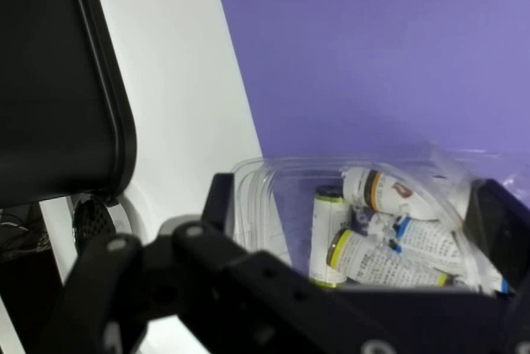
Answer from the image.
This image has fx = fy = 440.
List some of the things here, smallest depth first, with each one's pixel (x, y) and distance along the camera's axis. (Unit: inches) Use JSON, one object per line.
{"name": "white bottle", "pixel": [429, 243], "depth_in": 9.2}
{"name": "white bottle", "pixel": [360, 259], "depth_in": 9.5}
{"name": "white bottle", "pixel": [378, 191], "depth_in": 10.0}
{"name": "white bottle", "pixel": [331, 213], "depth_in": 10.8}

